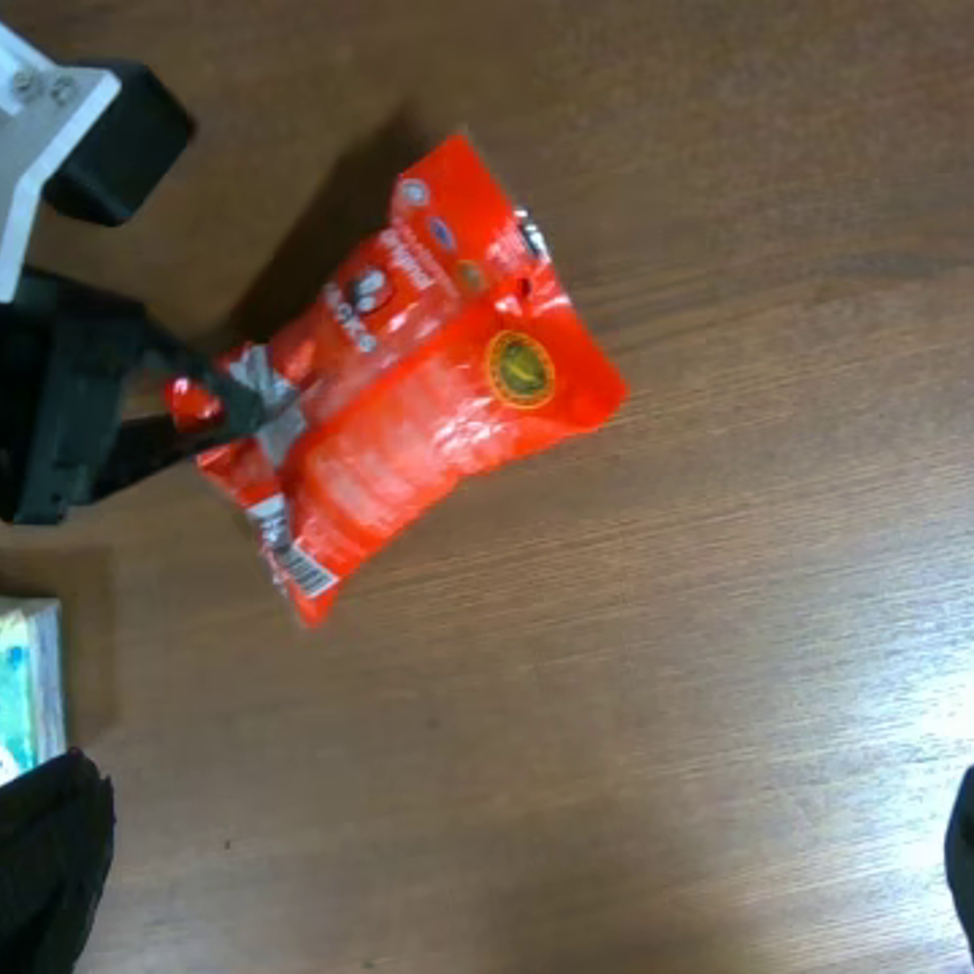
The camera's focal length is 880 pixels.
Question: Checking alignment with the orange pack near x=439, y=369: does the arm go left or right?
Answer: Left

Question: How far ahead along the tool axis is the orange pack near x=439, y=369 from the TCP?
Answer: 22.7 cm

